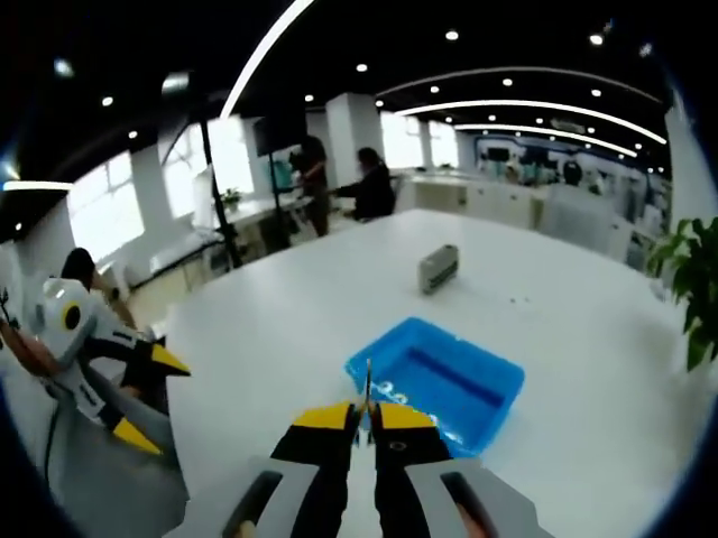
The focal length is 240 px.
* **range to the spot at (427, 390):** 26 centimeters
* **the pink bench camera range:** no pink bench visible
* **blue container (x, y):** (450, 381)
